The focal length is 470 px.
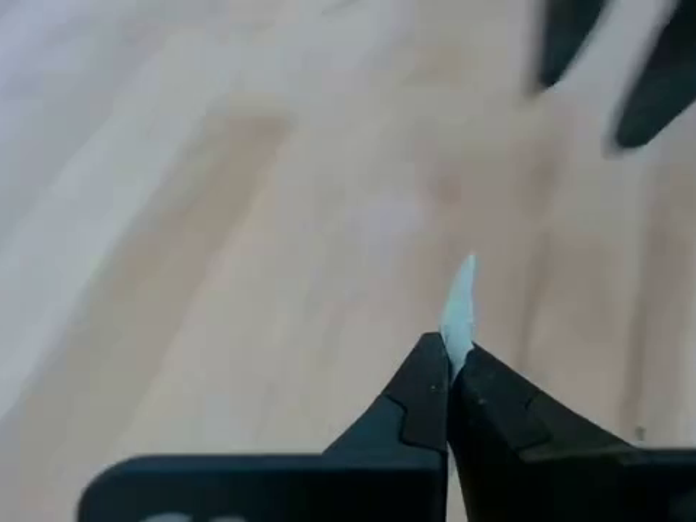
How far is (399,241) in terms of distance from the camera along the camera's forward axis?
0.731 feet

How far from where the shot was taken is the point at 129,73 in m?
0.278

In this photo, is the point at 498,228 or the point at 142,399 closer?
the point at 142,399

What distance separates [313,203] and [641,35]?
24.5 cm

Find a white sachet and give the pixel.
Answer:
[460,308]

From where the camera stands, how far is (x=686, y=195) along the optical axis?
0.230 meters

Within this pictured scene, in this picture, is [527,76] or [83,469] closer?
[83,469]

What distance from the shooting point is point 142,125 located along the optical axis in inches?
10.24

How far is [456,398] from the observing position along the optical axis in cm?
8.3

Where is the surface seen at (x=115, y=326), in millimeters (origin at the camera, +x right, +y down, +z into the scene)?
(-98, 28, 208)

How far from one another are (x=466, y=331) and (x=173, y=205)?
17.9cm

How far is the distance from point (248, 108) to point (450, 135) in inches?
4.38

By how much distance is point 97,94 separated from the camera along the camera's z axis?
27.1 cm

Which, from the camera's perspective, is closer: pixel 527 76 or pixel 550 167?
pixel 550 167

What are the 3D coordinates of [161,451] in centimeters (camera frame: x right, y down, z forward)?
(-7.0, 7.2, 18.4)

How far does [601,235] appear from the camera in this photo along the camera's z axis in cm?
22.1

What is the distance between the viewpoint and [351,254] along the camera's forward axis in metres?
0.220

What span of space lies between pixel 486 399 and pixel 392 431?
0.018 meters
